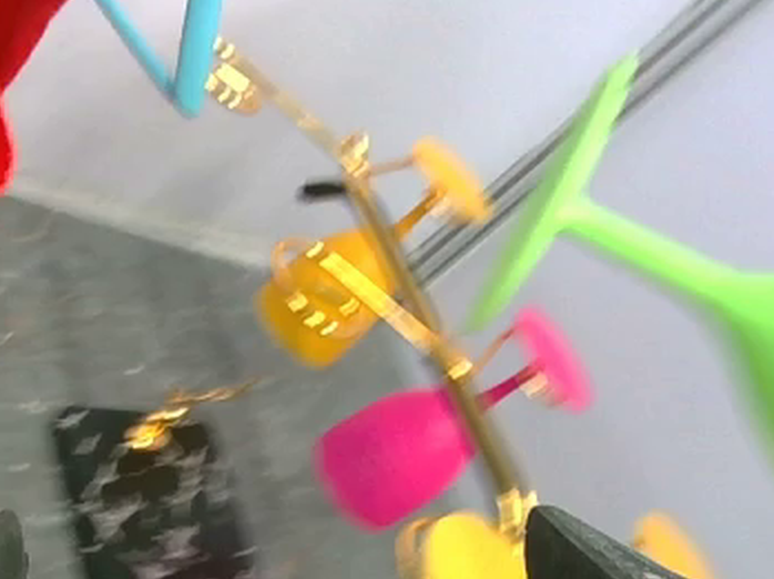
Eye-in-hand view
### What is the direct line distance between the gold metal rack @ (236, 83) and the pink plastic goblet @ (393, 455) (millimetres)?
246

